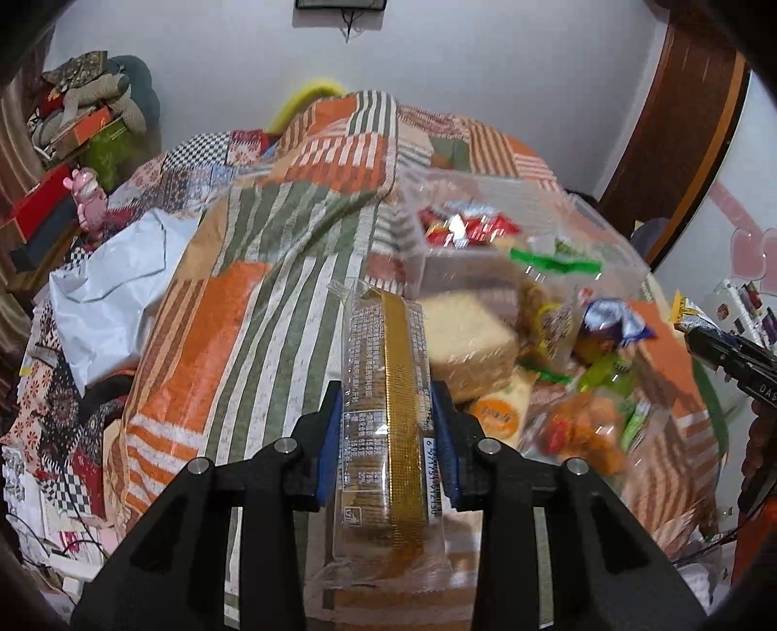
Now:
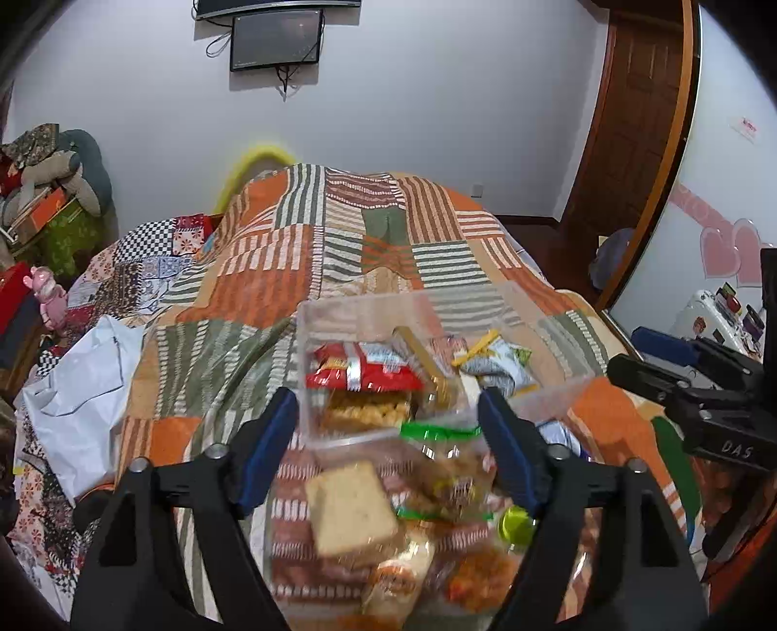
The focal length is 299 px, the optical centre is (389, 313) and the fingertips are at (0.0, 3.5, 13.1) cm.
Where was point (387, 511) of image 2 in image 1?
[499, 325]
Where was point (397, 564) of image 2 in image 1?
[499, 398]
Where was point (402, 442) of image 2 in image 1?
[507, 265]
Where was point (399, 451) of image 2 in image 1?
[497, 288]
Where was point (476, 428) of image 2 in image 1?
[573, 262]
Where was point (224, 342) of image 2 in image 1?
[310, 198]
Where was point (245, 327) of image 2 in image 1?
[332, 191]
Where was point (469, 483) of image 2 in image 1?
[568, 313]
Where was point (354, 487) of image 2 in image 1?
[460, 308]
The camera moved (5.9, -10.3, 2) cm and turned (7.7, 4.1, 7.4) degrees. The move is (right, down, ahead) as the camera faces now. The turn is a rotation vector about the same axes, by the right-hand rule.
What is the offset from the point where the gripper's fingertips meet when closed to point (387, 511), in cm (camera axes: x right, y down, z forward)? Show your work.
Same point in image 1: (499, 325)
Lens distortion: too large to triangulate
Depth ≈ 16.1 cm
Right of the camera ≈ -0.1 cm
Down from the camera ≈ 12.7 cm
Offset = (right, down, depth) - fingertips = (-0.1, 12.7, 16.1) - (0.0, 3.5, 13.1) = (-0.1, 9.2, 3.0) cm
Between the fingers? no
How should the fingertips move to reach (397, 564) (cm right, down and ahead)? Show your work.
Same point in image 1: (499, 398)
Lens distortion: too large to triangulate
Depth ≈ 15.0 cm
Right of the camera ≈ 0.5 cm
Down from the camera ≈ 17.1 cm
Offset = (right, down, depth) - fingertips = (0.5, 17.1, 15.0) - (0.0, 3.5, 13.1) = (0.5, 13.6, 1.9) cm
Between the fingers? no
